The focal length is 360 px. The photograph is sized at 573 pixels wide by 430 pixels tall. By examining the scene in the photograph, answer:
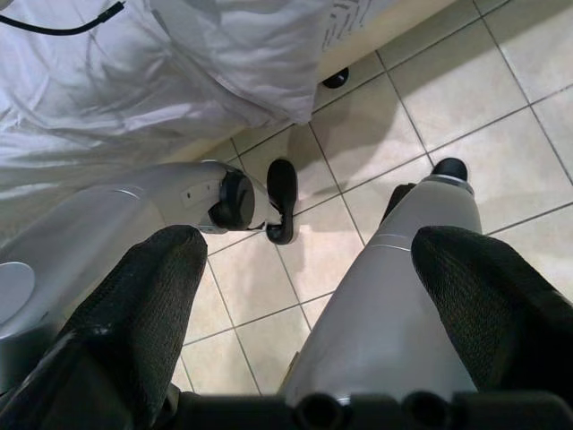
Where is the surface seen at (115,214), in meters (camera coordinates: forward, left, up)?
(0.295, 0.139, -0.003)

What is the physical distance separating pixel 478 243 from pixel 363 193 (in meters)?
0.637

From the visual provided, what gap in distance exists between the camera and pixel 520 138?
60.9 cm

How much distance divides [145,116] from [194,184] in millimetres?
125

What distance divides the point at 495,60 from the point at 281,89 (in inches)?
16.89

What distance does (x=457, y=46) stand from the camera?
2.088 feet

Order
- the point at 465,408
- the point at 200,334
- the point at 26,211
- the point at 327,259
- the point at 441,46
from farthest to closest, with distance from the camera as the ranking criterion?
1. the point at 200,334
2. the point at 327,259
3. the point at 441,46
4. the point at 26,211
5. the point at 465,408

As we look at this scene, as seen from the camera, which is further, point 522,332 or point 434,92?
point 434,92

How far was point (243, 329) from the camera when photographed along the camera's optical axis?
84.4cm

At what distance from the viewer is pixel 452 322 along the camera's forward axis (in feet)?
0.280

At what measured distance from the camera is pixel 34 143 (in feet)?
1.573

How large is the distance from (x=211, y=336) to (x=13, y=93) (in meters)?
0.644

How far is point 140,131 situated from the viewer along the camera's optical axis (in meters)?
0.485

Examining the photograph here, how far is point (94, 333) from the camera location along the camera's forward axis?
5.9 cm

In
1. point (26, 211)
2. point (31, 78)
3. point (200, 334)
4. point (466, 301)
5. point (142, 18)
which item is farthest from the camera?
point (200, 334)

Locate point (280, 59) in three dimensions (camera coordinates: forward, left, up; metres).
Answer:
(0.394, 0.006, 0.165)

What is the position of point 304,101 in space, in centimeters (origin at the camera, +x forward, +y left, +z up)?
(45.8, -2.3, 13.8)

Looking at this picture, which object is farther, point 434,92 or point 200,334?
point 200,334

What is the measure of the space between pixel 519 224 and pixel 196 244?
0.667 m

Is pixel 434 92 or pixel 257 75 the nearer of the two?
pixel 257 75

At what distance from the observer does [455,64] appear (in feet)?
2.096

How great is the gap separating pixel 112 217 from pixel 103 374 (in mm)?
257

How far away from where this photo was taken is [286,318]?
80.0 centimetres
